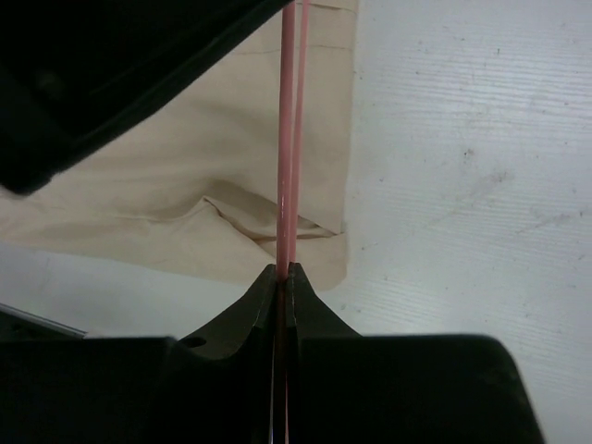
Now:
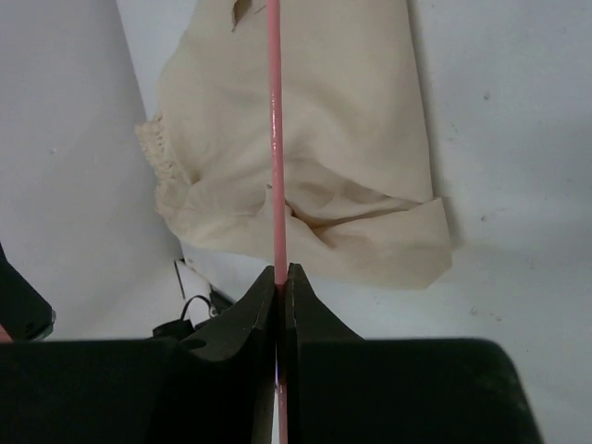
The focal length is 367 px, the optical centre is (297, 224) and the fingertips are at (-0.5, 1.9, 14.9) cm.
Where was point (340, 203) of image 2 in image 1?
[277, 224]
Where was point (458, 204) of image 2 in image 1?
[349, 238]
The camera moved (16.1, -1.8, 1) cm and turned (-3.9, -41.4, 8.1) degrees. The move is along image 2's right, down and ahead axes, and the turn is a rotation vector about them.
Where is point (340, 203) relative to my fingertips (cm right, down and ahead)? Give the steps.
Match in image 1: (277, 224)
Lens distortion: small
Without the rotation = (277, 224) rotated by (3.9, 41.4, -8.1) degrees = (584, 175)
Shift in x = 584 − 340 = 244 px
Pixels from centre = 584 − 297 = 287 px
Depth = (focal length × move right − pixels from centre × move ahead) / shift = (367 × 16.1 − 287 × 1) / 244 = (5908.7 − 287) / 244 = 5621.7 / 244 = 23.0 cm
Right of the camera = (x − centre x) × depth / focal length = (340 − 297) × 23.0 / 367 = 2.7 cm
Down from the camera = (y − centre y) × depth / focal length = (203 − 224) × 23.0 / 367 = -1.3 cm
From the fingertips = (right, down, depth) − fingertips = (2.7, -1.3, 23.0) − (-0.5, 1.9, 14.9) = (3.2, -3.2, 8.1) cm
Between the fingers? no
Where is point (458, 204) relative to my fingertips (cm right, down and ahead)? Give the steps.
Match in image 1: (349, 238)
Lens distortion: small
Without the rotation = (349, 238) rotated by (3.9, 41.4, -8.1) degrees = (725, 175)
Shift in x = 725 − 458 = 267 px
Pixels from centre = 725 − 297 = 428 px
Depth = (focal length × move right − pixels from centre × move ahead) / shift = (367 × 16.1 − 428 × 1) / 267 = (5908.7 − 428) / 267 = 5480.7 / 267 = 20.5 cm
Right of the camera = (x − centre x) × depth / focal length = (458 − 297) × 20.5 / 367 = 9.0 cm
Down from the camera = (y − centre y) × depth / focal length = (204 − 224) × 20.5 / 367 = -1.1 cm
From the fingertips = (right, down, depth) − fingertips = (9.0, -1.1, 20.5) − (-0.5, 1.9, 14.9) = (9.5, -3.0, 5.6) cm
Between the fingers? no
